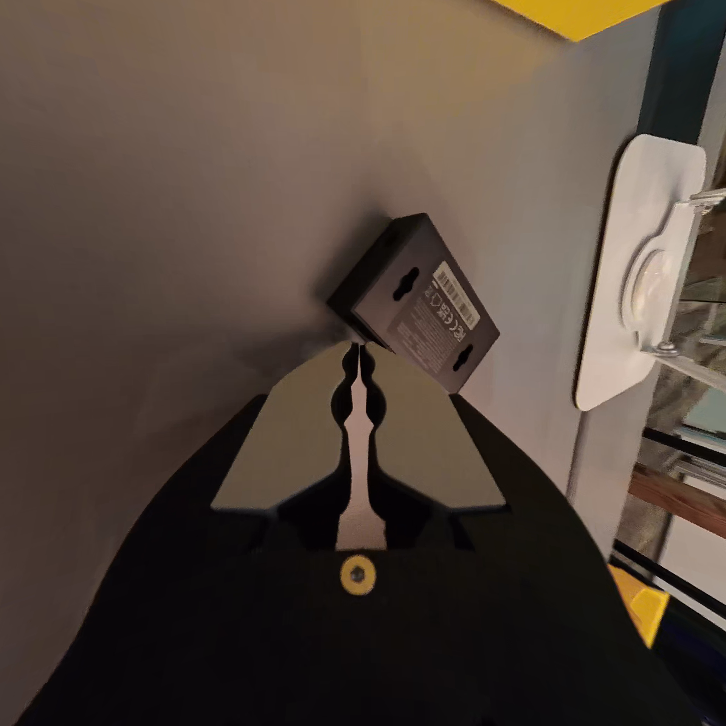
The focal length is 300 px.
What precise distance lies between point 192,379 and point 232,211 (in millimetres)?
66

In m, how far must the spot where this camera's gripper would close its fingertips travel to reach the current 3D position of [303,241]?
0.053

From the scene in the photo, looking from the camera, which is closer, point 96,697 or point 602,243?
point 96,697

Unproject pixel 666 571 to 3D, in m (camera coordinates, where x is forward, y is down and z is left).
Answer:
(1.346, 0.922, -1.339)

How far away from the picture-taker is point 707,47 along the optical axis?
0.785 ft

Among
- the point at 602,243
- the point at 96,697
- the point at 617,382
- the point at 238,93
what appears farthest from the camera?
the point at 617,382

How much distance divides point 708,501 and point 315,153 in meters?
3.188

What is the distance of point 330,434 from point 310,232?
8.8 centimetres

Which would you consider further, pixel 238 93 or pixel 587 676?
pixel 238 93

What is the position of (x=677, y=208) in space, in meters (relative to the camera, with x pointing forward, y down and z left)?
(0.268, -0.136, -0.277)

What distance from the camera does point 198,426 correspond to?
12.7 cm

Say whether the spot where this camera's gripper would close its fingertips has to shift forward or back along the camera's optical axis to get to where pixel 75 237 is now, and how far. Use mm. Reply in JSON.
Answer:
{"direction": "back", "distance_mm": 51}

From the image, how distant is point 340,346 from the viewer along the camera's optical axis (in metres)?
0.121

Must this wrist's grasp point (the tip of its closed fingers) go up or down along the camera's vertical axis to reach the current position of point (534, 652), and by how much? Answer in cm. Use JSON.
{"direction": "down", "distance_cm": 4.7}

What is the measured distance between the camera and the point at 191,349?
11.8 cm

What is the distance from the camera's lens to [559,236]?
212 mm

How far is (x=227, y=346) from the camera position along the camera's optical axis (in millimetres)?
124

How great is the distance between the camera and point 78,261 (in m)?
0.095

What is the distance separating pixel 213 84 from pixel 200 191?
33mm

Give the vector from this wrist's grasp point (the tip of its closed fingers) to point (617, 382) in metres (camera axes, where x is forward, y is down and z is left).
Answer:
(0.171, 0.027, -0.266)

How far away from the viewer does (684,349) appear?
264.0cm

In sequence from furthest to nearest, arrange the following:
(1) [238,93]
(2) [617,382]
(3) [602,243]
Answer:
(2) [617,382] > (3) [602,243] > (1) [238,93]

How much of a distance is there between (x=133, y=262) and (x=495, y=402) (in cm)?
22.3

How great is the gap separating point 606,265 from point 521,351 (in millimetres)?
106

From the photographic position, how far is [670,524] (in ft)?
12.505

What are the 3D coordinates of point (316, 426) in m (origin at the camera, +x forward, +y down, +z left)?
(0.084, 0.018, 0.013)

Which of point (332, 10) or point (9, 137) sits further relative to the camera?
point (332, 10)
